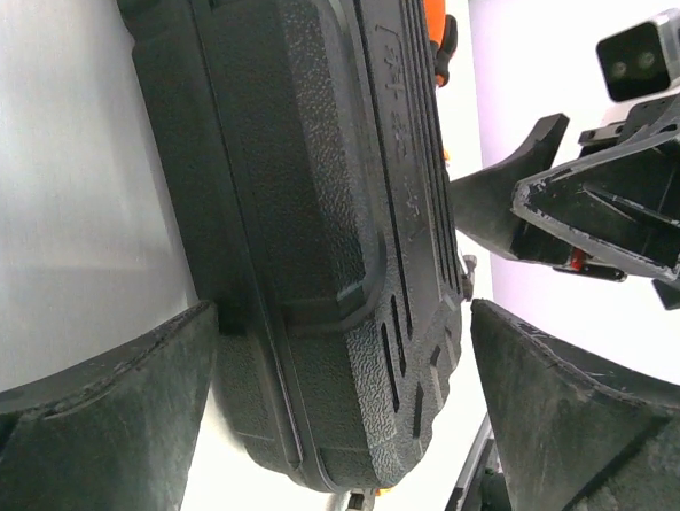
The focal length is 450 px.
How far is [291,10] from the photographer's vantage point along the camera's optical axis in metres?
0.11

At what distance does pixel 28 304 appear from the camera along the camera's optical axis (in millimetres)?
112

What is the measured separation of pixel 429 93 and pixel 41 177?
16.3 centimetres

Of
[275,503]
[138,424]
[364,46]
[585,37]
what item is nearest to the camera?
[138,424]

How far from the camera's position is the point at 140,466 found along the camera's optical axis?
9.4 centimetres

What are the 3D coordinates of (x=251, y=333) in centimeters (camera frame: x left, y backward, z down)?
(2.7, -13.7, 2.4)

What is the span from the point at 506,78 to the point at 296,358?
78.9cm

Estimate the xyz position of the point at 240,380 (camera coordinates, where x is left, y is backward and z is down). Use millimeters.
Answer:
(33, -147, 41)

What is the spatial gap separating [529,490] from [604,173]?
14.3 centimetres

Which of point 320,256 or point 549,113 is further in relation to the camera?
point 549,113

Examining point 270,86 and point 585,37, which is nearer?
point 270,86

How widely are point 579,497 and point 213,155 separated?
0.12m

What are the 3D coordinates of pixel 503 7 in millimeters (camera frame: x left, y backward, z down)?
(-286, -766, -433)

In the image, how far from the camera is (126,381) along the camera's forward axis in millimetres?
88

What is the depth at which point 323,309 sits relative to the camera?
12.6cm

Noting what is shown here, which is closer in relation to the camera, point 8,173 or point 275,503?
point 8,173

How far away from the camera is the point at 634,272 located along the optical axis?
0.640 ft

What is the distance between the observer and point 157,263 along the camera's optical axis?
148mm

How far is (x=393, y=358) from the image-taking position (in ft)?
0.48

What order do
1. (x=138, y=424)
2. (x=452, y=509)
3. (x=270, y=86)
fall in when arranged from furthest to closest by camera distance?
(x=452, y=509) > (x=270, y=86) > (x=138, y=424)

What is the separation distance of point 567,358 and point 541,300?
762 mm

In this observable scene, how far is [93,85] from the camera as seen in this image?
133 mm

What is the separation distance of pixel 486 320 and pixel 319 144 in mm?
71
